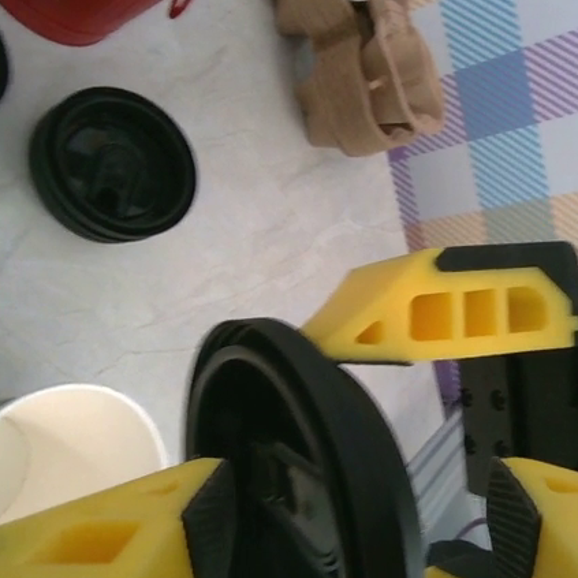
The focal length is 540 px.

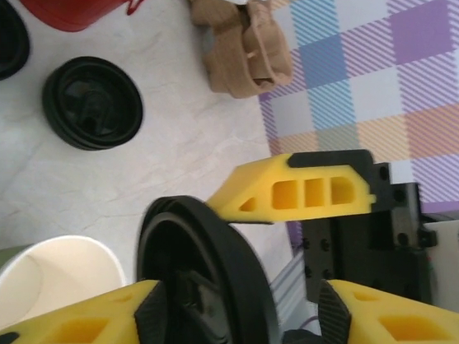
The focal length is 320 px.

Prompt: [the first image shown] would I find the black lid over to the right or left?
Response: left

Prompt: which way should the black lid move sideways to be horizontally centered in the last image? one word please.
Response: right

